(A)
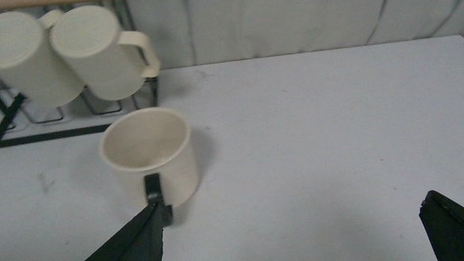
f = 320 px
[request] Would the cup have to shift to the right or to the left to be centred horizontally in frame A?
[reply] right
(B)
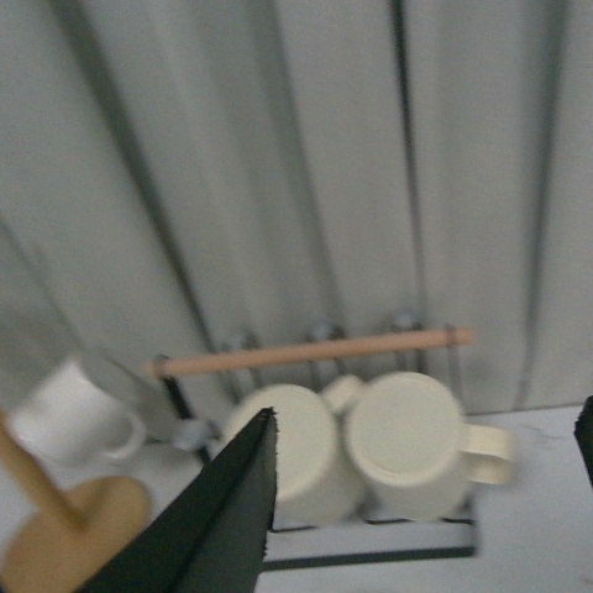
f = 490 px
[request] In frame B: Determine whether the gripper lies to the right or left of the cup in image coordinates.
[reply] left
